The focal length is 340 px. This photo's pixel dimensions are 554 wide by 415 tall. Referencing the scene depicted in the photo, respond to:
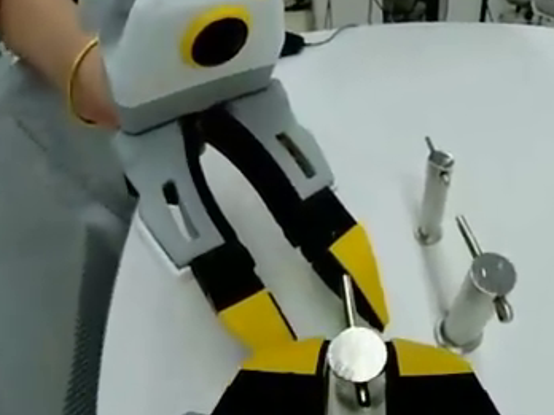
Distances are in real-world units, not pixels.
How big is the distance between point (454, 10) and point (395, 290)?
6.889 ft

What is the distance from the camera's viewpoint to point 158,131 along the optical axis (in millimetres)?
136

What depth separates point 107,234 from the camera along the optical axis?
262 mm

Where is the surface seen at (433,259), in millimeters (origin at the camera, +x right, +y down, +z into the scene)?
(92, 32, 183)

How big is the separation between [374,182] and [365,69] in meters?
0.192

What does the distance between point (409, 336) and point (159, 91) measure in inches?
6.39

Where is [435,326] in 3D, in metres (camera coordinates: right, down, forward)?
(0.080, 0.064, 0.155)

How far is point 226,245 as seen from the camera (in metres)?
0.128

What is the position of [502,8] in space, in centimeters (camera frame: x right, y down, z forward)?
(149.3, -140.9, 165.5)

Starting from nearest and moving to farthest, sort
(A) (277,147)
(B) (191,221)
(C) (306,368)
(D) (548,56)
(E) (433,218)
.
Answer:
(C) (306,368), (B) (191,221), (A) (277,147), (E) (433,218), (D) (548,56)

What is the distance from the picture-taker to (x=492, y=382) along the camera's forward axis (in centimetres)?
12.6

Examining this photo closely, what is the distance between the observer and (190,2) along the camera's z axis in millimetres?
90

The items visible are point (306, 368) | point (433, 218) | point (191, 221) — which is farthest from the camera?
point (433, 218)

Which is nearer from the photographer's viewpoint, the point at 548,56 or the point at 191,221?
the point at 191,221

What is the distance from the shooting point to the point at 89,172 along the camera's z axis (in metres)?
0.263

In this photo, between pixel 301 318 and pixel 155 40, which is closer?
pixel 155 40

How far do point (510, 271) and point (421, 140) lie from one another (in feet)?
0.581

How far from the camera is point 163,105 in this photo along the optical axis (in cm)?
12.5

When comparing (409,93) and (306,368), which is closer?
(306,368)

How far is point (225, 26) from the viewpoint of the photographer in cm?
10.3

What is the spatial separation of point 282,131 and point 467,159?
0.539ft

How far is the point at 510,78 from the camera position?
11.92 inches
